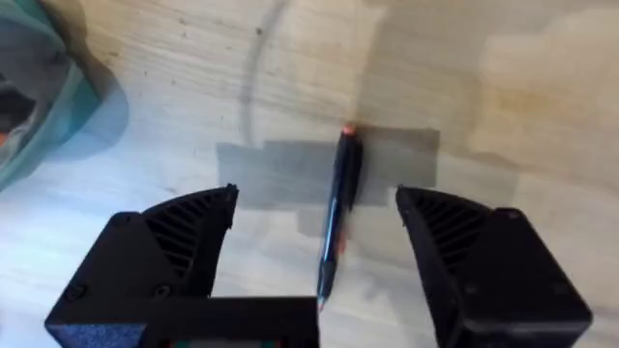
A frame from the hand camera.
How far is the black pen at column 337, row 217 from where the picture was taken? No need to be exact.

Estimated at 24cm.

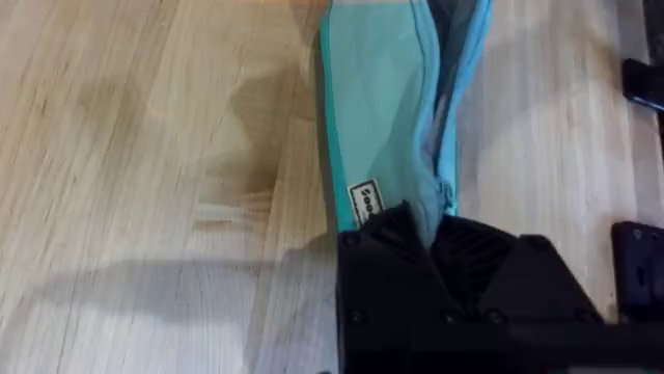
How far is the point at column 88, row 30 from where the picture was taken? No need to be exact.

Estimated at 25cm.

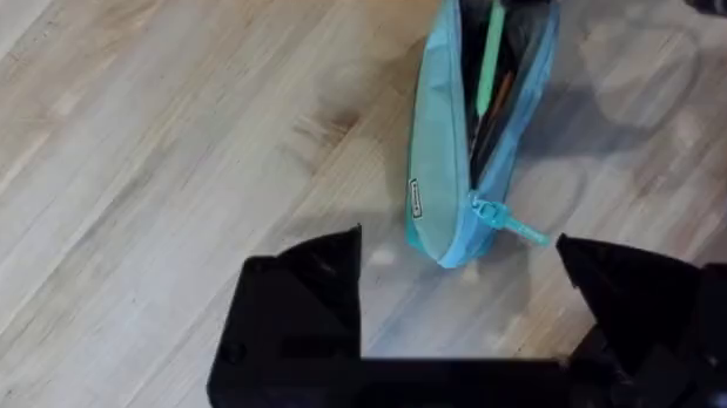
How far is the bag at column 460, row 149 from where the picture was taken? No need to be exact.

Estimated at 32cm.

